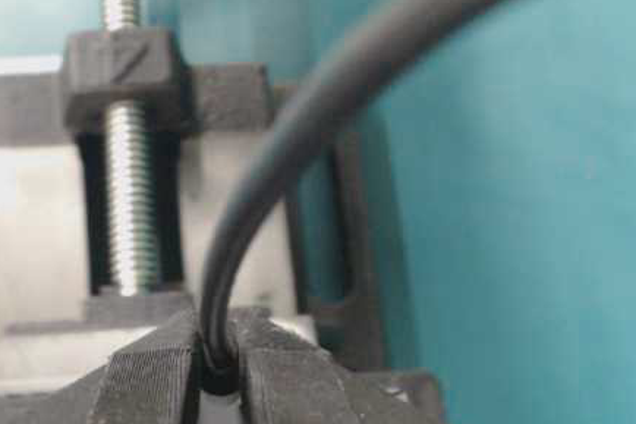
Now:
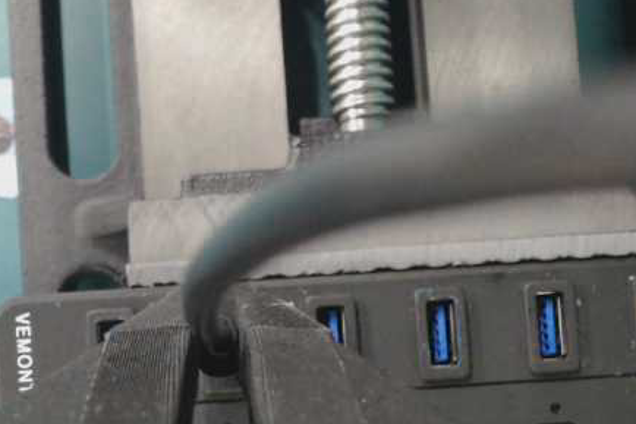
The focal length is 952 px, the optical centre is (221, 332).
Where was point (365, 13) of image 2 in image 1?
[137, 217]
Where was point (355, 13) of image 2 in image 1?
[130, 217]
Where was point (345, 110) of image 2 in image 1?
[120, 280]
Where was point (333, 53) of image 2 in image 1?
[111, 242]
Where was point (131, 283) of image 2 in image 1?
out of view
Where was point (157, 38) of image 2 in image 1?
out of view
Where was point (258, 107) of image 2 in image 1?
[68, 278]
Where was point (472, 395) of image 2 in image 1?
out of view
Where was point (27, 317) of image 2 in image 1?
out of view
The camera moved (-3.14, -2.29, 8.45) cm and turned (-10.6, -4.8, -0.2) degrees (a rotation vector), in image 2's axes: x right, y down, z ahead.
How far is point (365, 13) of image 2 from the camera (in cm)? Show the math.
In image 1: (137, 217)
Lens distortion: small
Without the rotation = (137, 217) rotated by (10.6, 4.8, 0.2) degrees = (216, 33)
Shift in x = 216 − 365 = -149 px
Pixels from centre = 216 − 221 = -5 px
Depth = (focal length × move right − pixels from centre × move ahead) ÷ shift = (952 × (-3.14) − (-5) × 8.45) ÷ (-149) = (-2989.28 − (-42.25)) ÷ (-149) = -2947.03 ÷ (-149) = 19.8 cm
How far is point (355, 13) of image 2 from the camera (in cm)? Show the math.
In image 1: (130, 217)
Lens distortion: small
Without the rotation = (130, 217) rotated by (10.6, 4.8, 0.2) degrees = (209, 33)
Shift in x = 209 − 355 = -146 px
Pixels from centre = 209 − 221 = -12 px
Depth = (focal length × move right − pixels from centre × move ahead) ÷ shift = (952 × (-3.14) − (-12) × 8.45) ÷ (-146) = (-2989.28 − (-101.4)) ÷ (-146) = -2887.88 ÷ (-146) = 19.8 cm
